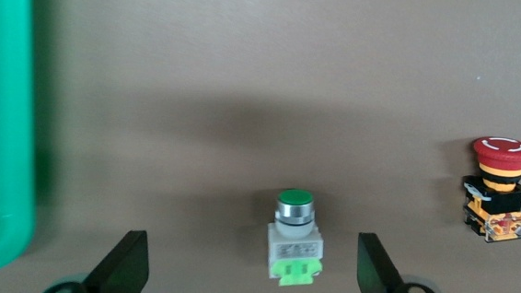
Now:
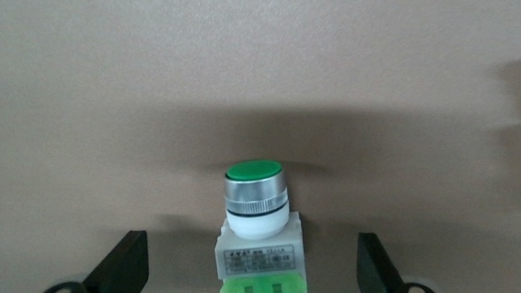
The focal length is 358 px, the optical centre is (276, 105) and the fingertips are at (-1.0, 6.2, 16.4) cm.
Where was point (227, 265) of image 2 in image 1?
[278, 253]
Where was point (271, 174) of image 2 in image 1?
[306, 202]
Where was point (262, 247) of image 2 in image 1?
[299, 243]
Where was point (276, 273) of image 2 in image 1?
[305, 258]
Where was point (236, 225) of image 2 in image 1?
[283, 229]
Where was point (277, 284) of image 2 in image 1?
[305, 265]
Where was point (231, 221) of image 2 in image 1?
[280, 226]
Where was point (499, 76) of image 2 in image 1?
[439, 148]
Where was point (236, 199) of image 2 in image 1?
[284, 214]
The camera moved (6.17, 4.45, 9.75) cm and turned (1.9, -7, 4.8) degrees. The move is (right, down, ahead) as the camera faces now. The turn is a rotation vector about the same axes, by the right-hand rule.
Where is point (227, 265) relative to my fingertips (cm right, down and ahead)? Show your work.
Same point in image 1: (278, 253)
Lens distortion: small
Without the rotation = (278, 253) rotated by (-1.9, 7, -4.8) degrees = (336, 266)
Disparity in x = 336 - 227 = 109 px
Pixels from centre = 336 - 276 = 60 px
Depth = (focal length × move right - pixels from centre × move ahead) / disparity = (358 × 6.17 - 60 × 9.75) / 109 = (2208.86 - 585) / 109 = 1623.86 / 109 = 14.9 cm
Right of the camera = (x - centre x) × depth / focal length = (227 - 276) × 14.9 / 358 = -2.0 cm
Down from the camera = (y - centre y) × depth / focal length = (265 - 105) × 14.9 / 358 = 6.7 cm
From the fingertips = (right, down, depth) - fingertips = (-2.0, 6.7, 14.9) - (-1.0, 6.2, 16.4) = (-1.0, 0.5, -1.5) cm
Would the fingertips close on that exact spot? yes
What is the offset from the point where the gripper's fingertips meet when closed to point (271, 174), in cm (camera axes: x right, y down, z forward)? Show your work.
Same point in image 1: (306, 202)
Lens distortion: small
Without the rotation = (306, 202) rotated by (-1.9, 7, -4.8) degrees = (360, 212)
Disparity in x = 360 - 271 = 89 px
Pixels from centre = 360 - 276 = 84 px
Depth = (focal length × move right - pixels from centre × move ahead) / disparity = (358 × 6.17 - 84 × 9.75) / 89 = (2208.86 - 819) / 89 = 1389.86 / 89 = 15.6 cm
Right of the camera = (x - centre x) × depth / focal length = (271 - 276) × 15.6 / 358 = -0.2 cm
Down from the camera = (y - centre y) × depth / focal length = (174 - 105) × 15.6 / 358 = 3.0 cm
From the fingertips = (right, down, depth) - fingertips = (-0.2, 3.0, 15.6) - (-1.0, 6.2, 16.4) = (0.8, -3.2, -0.8) cm
Would the fingertips close on that exact spot? no
